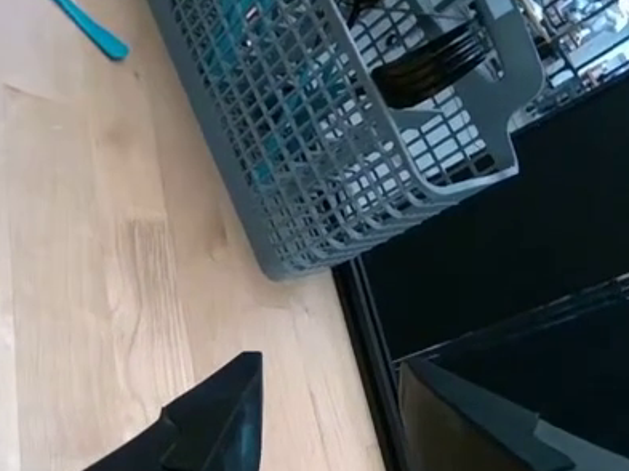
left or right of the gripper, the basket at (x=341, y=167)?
Should be right.
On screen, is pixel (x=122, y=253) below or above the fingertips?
In the photo, pixel (x=122, y=253) is above the fingertips.
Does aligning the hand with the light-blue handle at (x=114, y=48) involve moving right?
No
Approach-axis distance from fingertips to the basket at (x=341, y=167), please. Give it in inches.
Estimated 8.9 in.
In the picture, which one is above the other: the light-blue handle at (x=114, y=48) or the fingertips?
In the picture, the light-blue handle at (x=114, y=48) is above the fingertips.
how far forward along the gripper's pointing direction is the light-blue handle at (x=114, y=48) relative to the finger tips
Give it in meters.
Around 0.278 m to go.
